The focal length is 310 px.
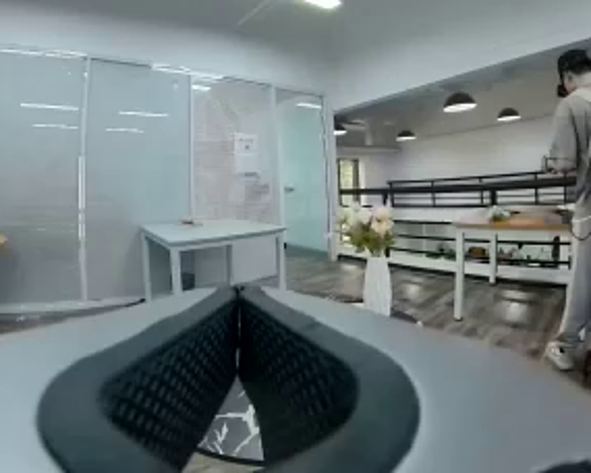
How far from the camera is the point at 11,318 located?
6.636 feet

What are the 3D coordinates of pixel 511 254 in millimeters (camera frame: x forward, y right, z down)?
(3362, 2417, 317)

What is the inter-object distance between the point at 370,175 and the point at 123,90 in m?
4.424

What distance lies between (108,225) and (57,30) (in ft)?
6.415

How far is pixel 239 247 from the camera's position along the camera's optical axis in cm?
348.0

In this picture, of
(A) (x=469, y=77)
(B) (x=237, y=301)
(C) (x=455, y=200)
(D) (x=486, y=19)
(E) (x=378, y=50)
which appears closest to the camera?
(B) (x=237, y=301)

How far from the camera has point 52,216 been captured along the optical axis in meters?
2.268

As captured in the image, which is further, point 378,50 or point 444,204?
point 444,204

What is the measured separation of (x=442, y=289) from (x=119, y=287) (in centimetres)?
310.5

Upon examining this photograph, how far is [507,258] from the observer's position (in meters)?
3.370

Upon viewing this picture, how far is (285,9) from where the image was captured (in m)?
3.273

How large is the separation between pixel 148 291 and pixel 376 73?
3.648 m

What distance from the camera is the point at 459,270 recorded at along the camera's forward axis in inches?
93.98

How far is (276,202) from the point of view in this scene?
12.737 ft

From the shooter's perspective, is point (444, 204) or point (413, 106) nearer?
point (444, 204)

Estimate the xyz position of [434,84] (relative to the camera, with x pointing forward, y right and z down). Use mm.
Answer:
(3119, 1618, -1598)

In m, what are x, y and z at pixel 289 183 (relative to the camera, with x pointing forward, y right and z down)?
(3.983, -0.072, -0.667)

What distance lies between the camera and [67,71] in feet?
6.847

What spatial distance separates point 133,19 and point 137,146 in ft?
4.491

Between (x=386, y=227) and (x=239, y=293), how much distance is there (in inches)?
30.06

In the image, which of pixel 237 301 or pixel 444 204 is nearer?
pixel 237 301

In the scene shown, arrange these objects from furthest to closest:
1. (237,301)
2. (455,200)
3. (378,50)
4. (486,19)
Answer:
1. (455,200)
2. (378,50)
3. (486,19)
4. (237,301)

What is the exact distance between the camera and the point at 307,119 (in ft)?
13.370
